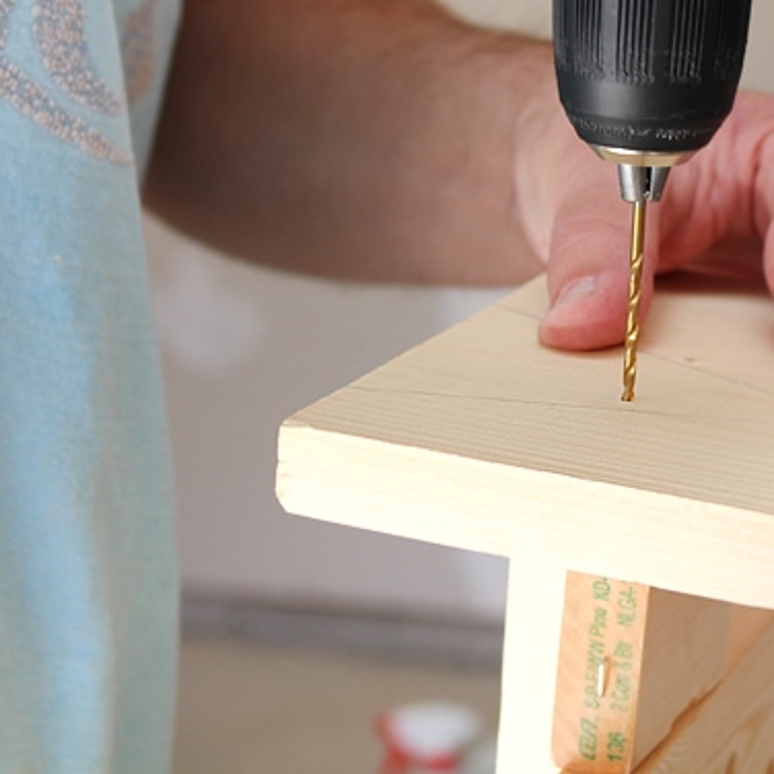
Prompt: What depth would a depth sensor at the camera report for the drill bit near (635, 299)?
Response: 54.0 centimeters, roughly.

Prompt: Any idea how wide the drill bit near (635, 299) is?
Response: Roughly 0.3 centimeters.

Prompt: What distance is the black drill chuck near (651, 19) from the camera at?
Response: Roughly 47.9 centimeters.

